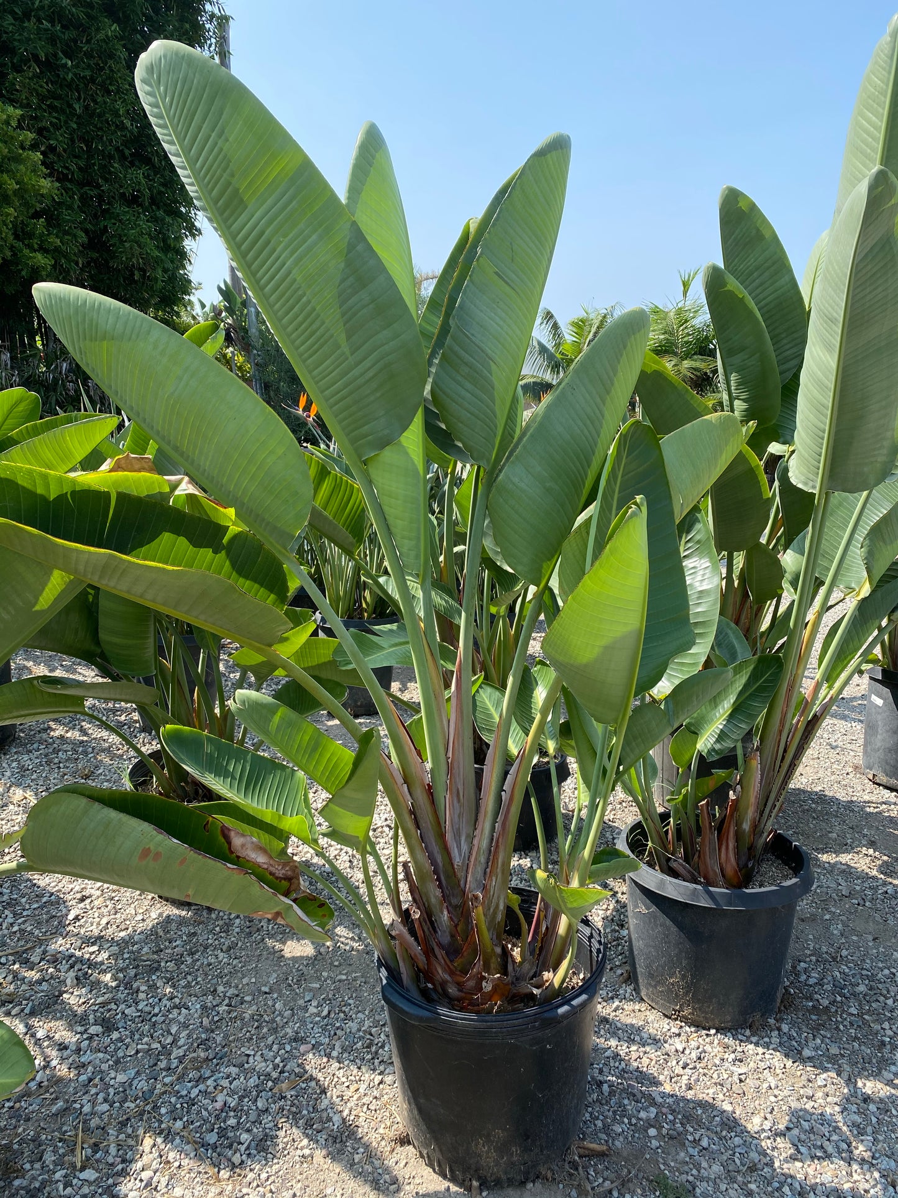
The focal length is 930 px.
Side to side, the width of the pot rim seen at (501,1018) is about 0.40 m.
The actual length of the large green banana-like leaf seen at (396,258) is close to 0.91 m.
